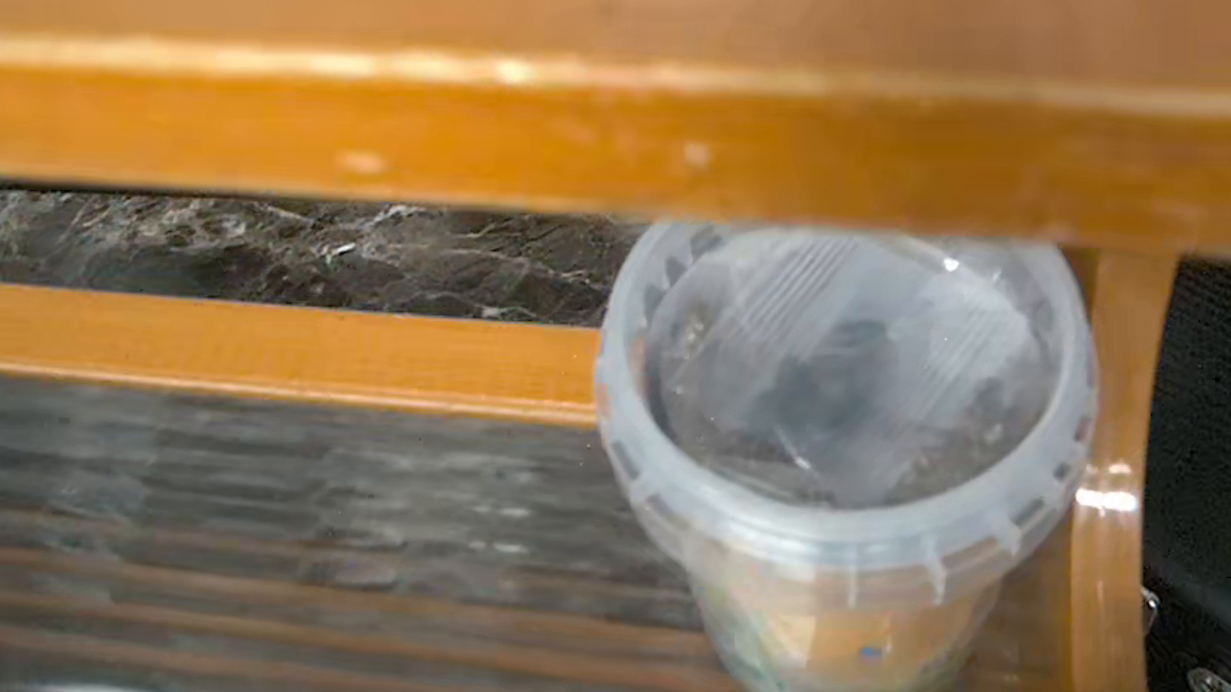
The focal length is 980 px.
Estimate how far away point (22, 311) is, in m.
0.23
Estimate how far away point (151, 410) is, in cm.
21.5
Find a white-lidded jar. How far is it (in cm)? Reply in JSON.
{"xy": [859, 530], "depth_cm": 11.7}
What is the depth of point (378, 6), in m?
0.05
